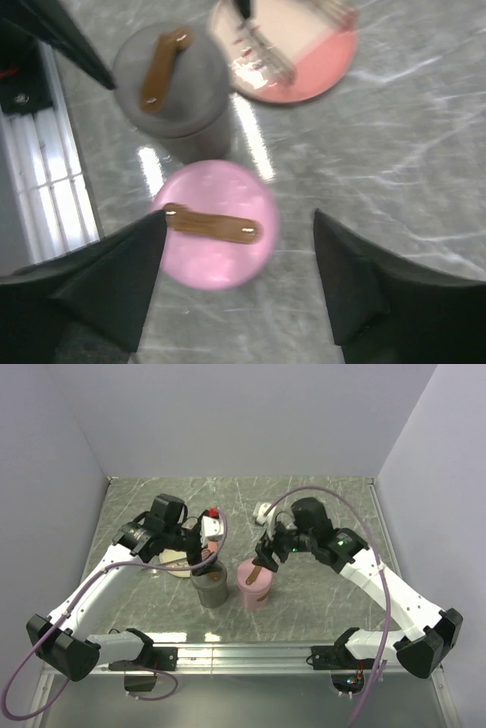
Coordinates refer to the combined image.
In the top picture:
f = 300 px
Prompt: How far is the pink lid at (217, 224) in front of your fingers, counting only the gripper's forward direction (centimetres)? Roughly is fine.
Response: Roughly 4 cm ahead of the tips.

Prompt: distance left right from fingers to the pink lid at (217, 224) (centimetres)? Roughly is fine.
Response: About 2 cm to the left, I think.

